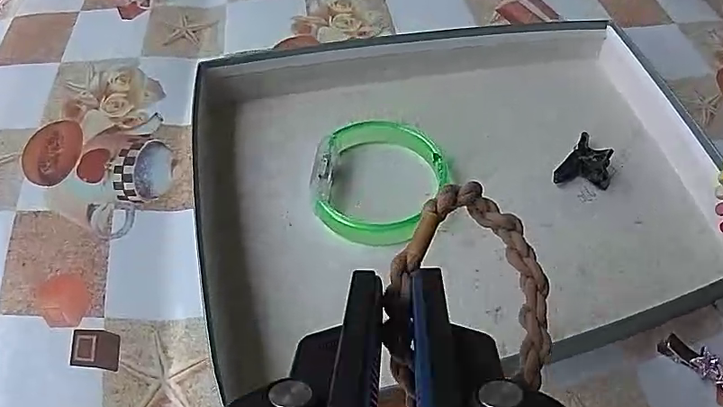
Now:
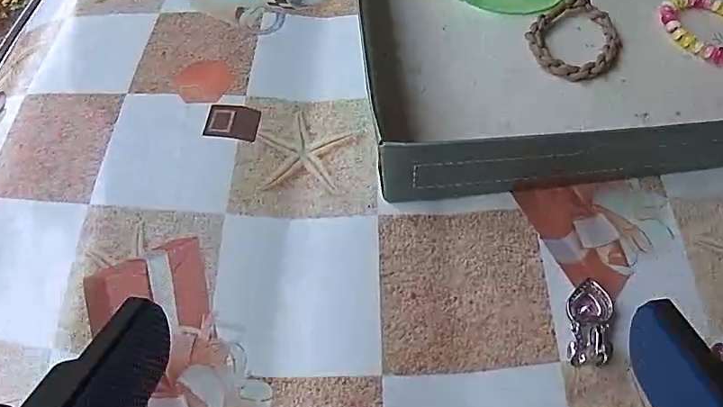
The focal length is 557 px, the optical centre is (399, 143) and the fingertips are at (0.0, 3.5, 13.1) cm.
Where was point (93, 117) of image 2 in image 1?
out of view
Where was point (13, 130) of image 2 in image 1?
out of view
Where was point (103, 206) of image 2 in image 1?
out of view
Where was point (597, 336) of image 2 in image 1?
out of view
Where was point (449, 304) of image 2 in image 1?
out of view
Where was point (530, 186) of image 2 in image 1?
[380, 406]
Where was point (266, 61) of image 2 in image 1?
[120, 273]
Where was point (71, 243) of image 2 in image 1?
out of view
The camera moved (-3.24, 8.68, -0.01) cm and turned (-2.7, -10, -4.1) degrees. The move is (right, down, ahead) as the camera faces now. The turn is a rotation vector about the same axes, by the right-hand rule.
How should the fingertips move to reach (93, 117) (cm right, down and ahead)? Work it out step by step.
Same point in image 1: out of view, so can't triangulate
Depth ≈ 24.4 cm
Right of the camera ≈ -15.0 cm
Down from the camera ≈ -1.3 cm
Offset = (right, down, depth) - fingertips = (-15.0, -1.3, 24.4) - (0.0, 3.5, 13.1) = (-15.0, -4.8, 11.3) cm
If I closed now, would that point be between the fingertips? no
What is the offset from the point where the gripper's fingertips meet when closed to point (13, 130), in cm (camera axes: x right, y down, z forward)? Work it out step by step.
Same point in image 1: out of view, so can't triangulate
Depth ≈ 23.4 cm
Right of the camera ≈ -19.6 cm
Down from the camera ≈ -0.7 cm
Offset = (right, down, depth) - fingertips = (-19.6, -0.7, 23.4) - (0.0, 3.5, 13.1) = (-19.6, -4.2, 10.3) cm
If I closed now, would that point be between the fingertips? no
